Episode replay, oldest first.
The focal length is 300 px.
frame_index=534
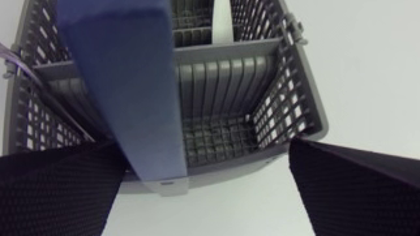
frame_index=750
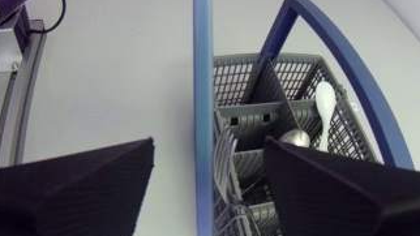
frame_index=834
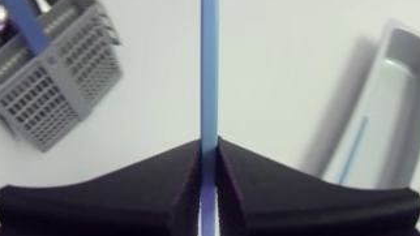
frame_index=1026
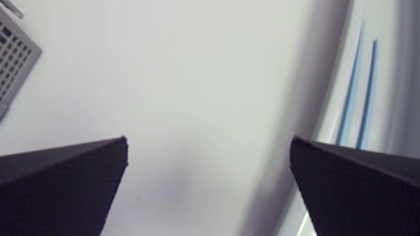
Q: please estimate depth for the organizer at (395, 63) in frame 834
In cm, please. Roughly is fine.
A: 35cm
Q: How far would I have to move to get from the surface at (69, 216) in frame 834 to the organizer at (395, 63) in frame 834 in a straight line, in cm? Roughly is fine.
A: 42cm
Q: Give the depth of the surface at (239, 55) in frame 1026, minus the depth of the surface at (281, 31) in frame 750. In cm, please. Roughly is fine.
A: -5cm
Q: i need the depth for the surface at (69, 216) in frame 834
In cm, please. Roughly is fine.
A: 4cm
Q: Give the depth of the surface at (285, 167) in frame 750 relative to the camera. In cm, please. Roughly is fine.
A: 10cm
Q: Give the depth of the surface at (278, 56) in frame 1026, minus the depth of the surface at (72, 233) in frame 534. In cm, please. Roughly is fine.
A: 16cm
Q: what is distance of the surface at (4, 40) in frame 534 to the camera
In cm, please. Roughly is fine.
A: 26cm
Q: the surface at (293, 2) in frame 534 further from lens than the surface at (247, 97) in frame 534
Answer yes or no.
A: Yes
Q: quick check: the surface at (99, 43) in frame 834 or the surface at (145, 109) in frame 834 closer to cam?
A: The surface at (99, 43) in frame 834
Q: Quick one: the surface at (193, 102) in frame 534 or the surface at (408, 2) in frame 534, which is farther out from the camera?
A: The surface at (408, 2) in frame 534
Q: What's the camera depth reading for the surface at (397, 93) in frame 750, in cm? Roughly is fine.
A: 50cm
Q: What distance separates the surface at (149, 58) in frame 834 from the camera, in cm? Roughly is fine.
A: 37cm
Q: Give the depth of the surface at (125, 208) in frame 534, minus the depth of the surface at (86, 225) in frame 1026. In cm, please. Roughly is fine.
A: 14cm
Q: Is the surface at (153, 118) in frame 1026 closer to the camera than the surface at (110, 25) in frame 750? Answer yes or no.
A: Yes
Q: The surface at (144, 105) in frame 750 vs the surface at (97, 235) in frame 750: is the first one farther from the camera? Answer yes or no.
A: Yes
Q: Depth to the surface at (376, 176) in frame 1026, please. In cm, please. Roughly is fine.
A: 6cm
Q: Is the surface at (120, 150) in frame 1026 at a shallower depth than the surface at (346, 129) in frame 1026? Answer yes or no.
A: Yes
